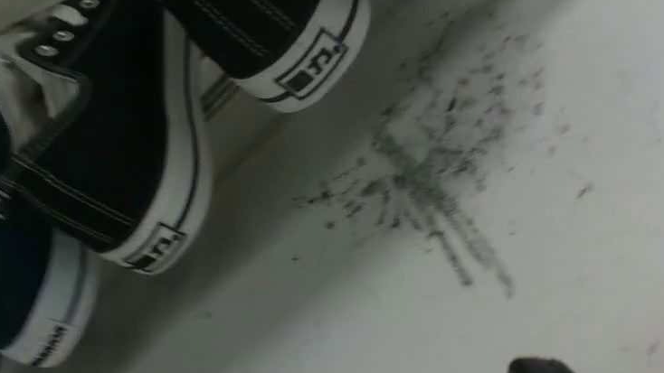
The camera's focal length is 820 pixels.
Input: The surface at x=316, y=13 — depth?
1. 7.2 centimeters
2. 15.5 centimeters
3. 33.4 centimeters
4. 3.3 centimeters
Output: 3
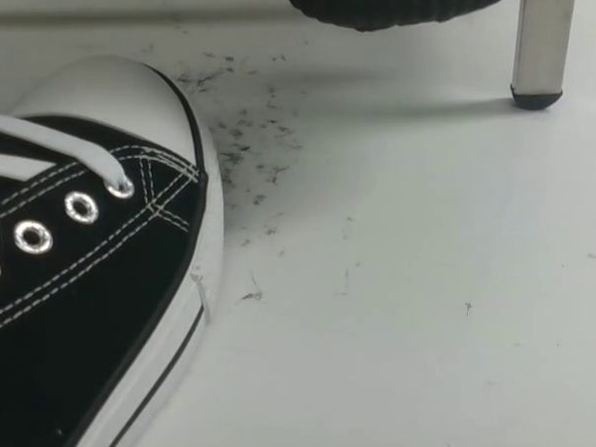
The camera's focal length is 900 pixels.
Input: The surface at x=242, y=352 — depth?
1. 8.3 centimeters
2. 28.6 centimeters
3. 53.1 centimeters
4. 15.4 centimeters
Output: 2
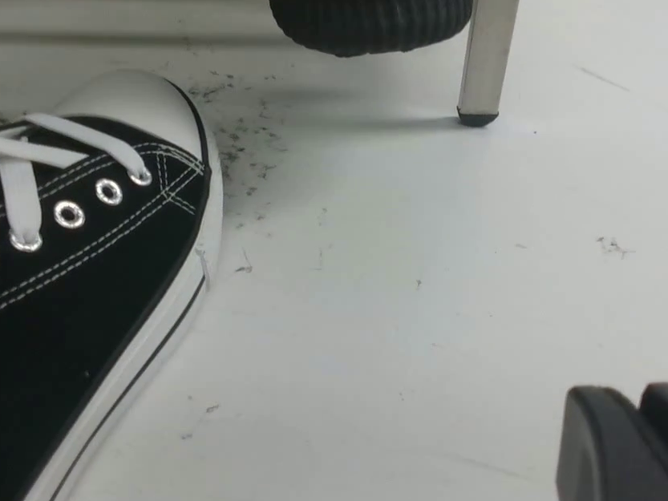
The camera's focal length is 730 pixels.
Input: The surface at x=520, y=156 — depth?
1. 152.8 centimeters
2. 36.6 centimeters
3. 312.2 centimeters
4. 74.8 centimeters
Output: 2
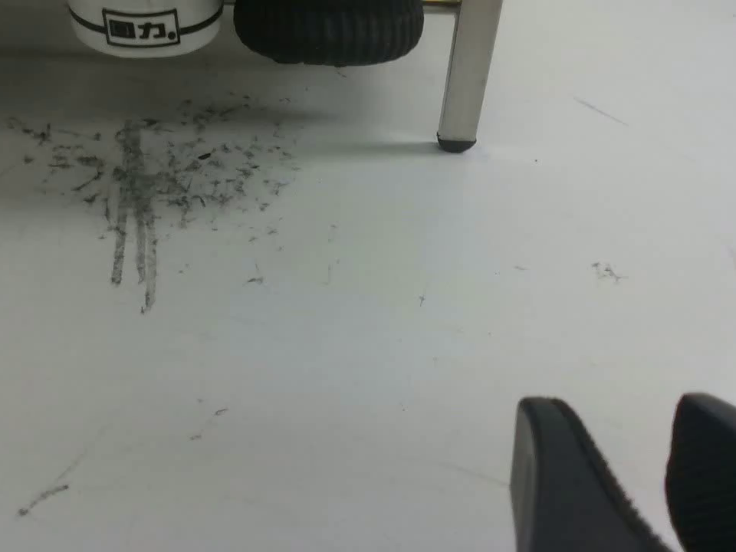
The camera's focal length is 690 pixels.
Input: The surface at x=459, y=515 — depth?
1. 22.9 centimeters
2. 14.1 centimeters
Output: 1
